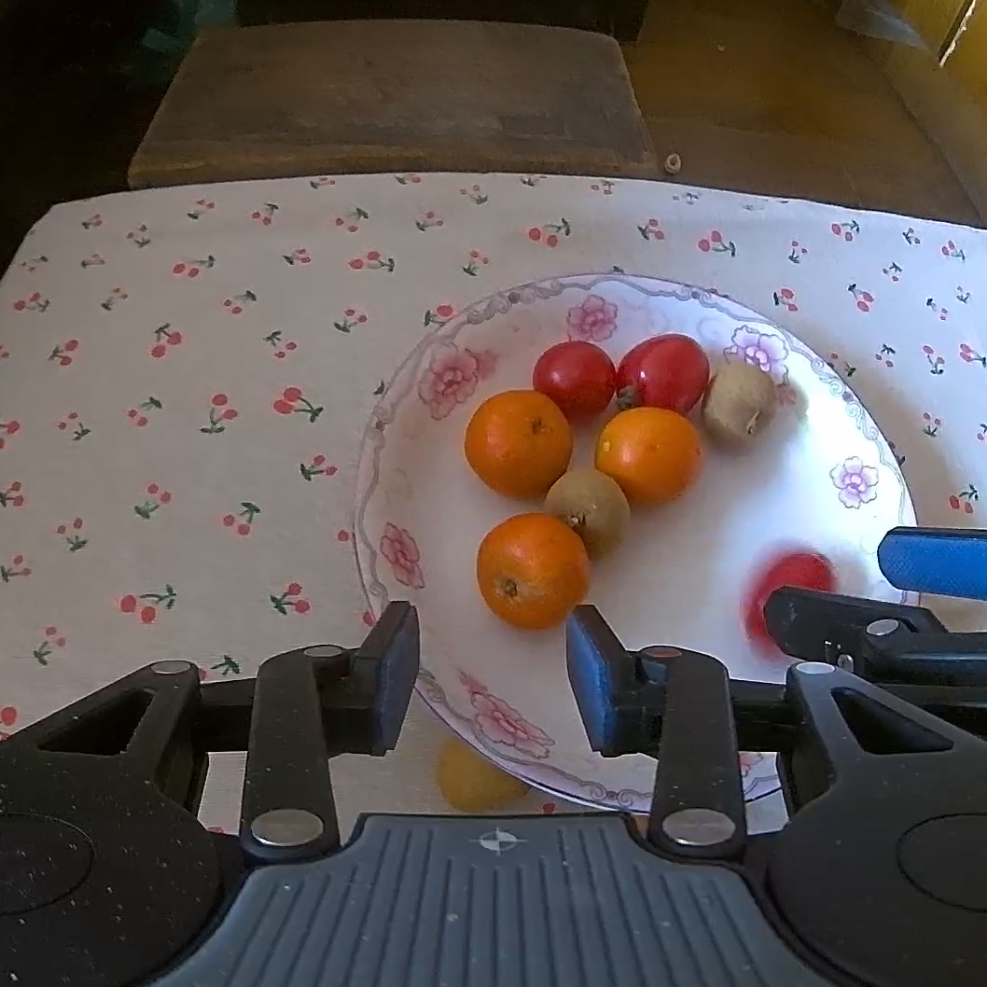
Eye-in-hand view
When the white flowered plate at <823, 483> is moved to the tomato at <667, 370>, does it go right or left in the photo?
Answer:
Left
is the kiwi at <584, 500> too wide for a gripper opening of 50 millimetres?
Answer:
No
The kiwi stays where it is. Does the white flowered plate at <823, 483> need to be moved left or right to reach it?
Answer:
Left
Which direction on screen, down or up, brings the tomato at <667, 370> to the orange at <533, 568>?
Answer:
Down
